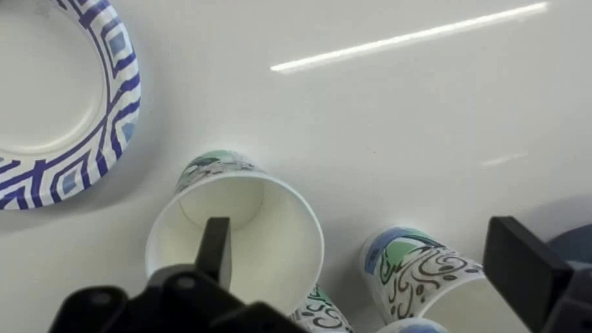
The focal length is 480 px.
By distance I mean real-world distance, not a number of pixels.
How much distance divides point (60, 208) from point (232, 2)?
0.180 meters

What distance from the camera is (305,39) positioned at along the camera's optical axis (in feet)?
1.067

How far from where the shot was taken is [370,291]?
0.353 m

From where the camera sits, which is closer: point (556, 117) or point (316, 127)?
point (316, 127)

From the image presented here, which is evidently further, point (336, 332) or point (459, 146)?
point (459, 146)

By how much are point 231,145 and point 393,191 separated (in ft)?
0.424

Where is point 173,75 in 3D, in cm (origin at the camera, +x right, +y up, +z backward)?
(-8.1, 6.0, -31.2)

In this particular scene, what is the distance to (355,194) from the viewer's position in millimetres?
361

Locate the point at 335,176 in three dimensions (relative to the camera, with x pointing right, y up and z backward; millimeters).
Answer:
(29, -8, -354)

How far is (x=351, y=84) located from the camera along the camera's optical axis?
1.114 ft

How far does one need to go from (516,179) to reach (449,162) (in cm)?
6.3

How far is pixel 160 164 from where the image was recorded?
0.324 meters

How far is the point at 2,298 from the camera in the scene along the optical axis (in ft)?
1.059

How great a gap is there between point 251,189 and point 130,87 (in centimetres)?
11.1

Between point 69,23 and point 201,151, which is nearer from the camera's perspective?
point 69,23

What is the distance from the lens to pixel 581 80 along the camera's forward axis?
0.379 m

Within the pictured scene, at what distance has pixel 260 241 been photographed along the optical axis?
1.097ft

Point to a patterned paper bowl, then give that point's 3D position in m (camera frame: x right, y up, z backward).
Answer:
(112, 48), at (-0.106, 0.068, -0.270)
